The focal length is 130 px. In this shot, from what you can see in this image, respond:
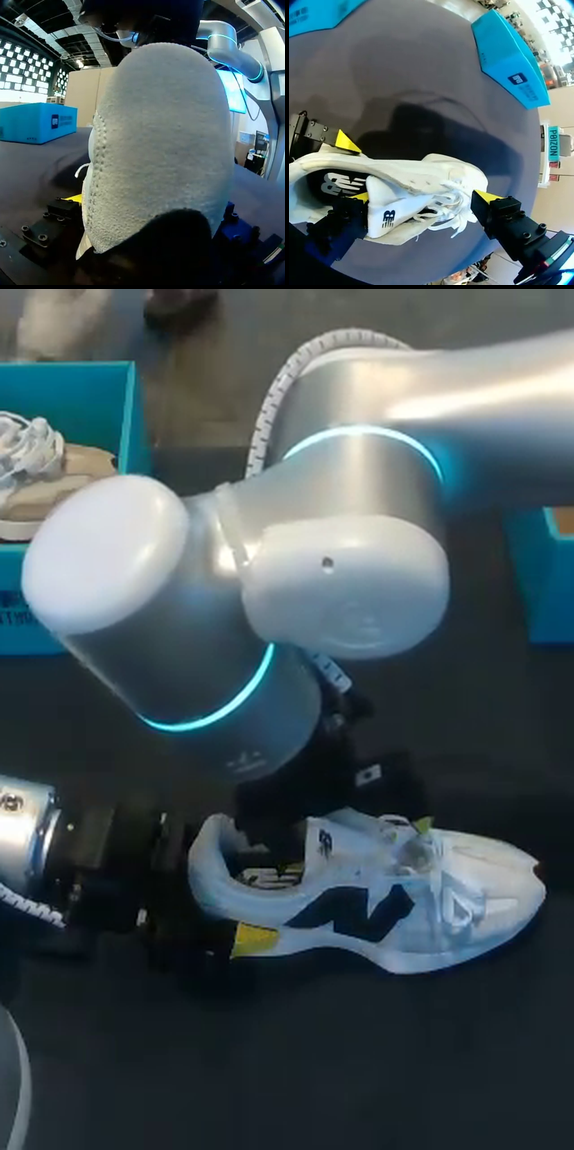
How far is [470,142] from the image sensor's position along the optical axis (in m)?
0.258

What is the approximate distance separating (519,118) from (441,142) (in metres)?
0.389

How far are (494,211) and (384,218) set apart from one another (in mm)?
80

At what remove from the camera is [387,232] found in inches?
3.08

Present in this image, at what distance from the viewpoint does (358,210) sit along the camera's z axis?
0.064 m

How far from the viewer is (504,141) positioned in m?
0.326

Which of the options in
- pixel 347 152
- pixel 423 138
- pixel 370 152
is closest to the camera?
pixel 347 152

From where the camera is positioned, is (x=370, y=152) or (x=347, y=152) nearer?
(x=347, y=152)

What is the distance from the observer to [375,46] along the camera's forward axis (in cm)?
17.1

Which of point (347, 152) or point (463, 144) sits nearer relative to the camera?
point (347, 152)

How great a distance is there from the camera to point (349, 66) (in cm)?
15.0

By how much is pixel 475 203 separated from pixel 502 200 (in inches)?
1.18

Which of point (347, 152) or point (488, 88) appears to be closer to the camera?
point (347, 152)

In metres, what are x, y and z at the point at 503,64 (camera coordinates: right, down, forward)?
(0.194, -0.211, 0.248)

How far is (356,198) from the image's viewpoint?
2.99 inches

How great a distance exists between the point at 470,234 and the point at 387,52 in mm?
458

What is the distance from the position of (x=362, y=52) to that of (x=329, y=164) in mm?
207

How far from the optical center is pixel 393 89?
7.36 inches

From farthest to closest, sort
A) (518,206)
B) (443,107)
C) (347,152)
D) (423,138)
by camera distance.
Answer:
(443,107)
(423,138)
(347,152)
(518,206)

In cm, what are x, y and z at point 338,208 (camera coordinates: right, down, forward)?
(-6.2, 4.4, 5.7)

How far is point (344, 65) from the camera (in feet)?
0.477

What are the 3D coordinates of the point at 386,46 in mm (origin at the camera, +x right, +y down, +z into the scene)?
(-87, -189, 180)

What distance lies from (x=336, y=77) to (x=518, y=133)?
535 millimetres
